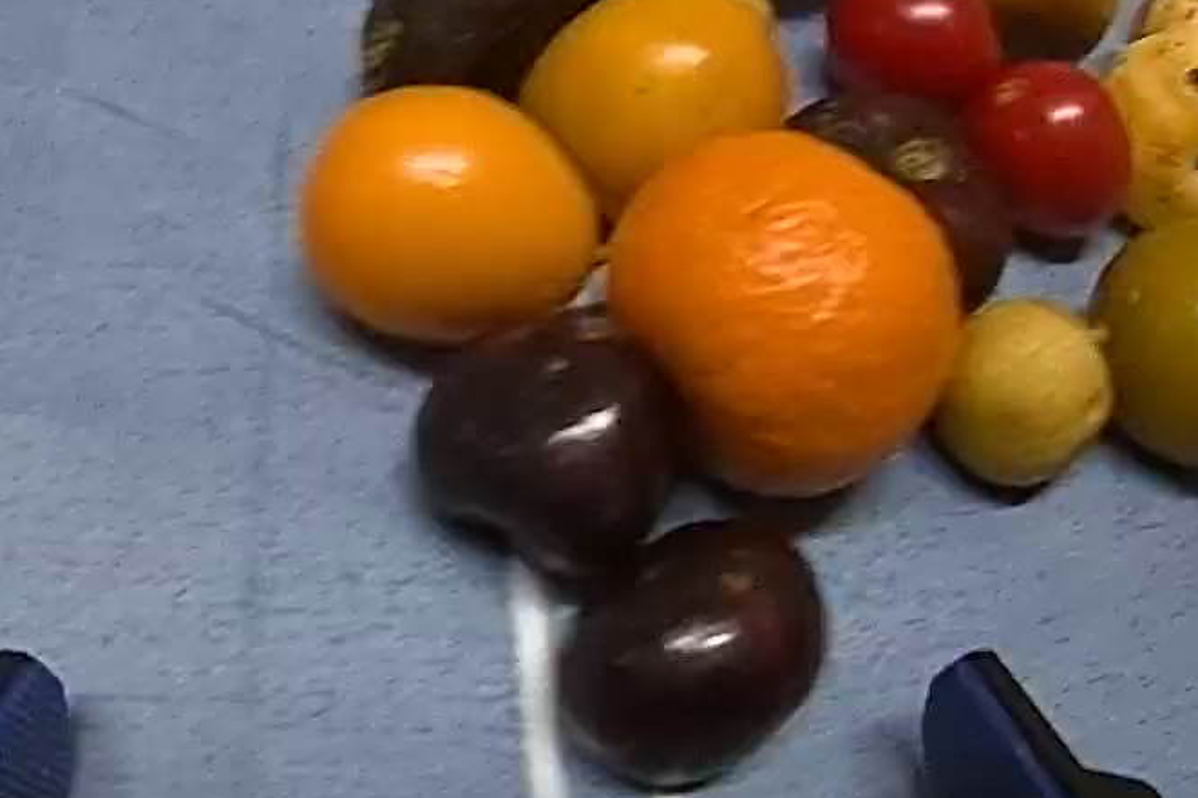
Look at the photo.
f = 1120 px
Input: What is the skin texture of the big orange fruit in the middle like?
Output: Dimpled and slightly wrinkled
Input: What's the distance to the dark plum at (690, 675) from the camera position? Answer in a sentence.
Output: It's 107 millimeters away.
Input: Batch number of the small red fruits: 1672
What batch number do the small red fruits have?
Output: The small red fruits have batch number 1672.
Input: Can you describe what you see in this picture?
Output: A cluster of round fruits in orange, yellow, red and dark purple sits on a blue-grey surface, with the tips of two dark blue gripper fingers at the bottom edge.
